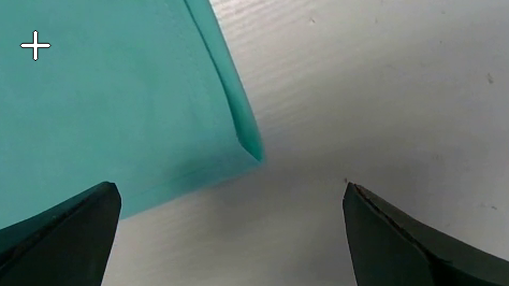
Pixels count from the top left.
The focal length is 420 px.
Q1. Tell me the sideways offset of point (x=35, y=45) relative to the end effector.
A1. left: 9.4 centimetres

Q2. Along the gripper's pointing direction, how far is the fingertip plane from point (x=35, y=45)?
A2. 7.8 centimetres

